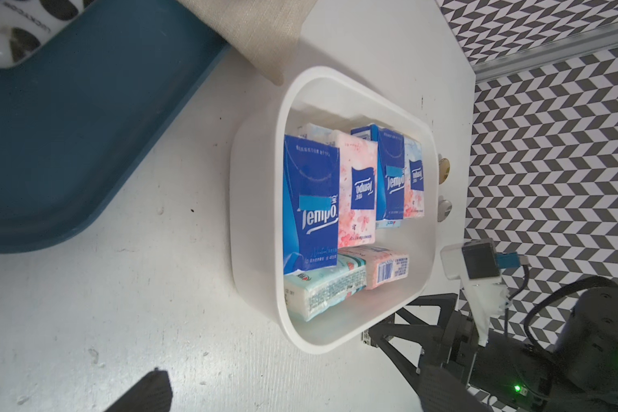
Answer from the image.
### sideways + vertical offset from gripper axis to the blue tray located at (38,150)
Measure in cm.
To line the gripper up with the blue tray located at (38,150) in its own frame, it should move 10.6 centimetres left and 5.8 centimetres up.

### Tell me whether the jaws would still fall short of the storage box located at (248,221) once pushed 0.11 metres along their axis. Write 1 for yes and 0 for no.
0

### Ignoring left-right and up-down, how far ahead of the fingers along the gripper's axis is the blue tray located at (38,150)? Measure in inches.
In the pointing direction, the distance still to close between the jaws and the blue tray located at (38,150) is 2.3 inches.

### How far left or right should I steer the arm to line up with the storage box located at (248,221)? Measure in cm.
The left/right displacement of the storage box located at (248,221) relative to the tool tip is 1.7 centimetres left.

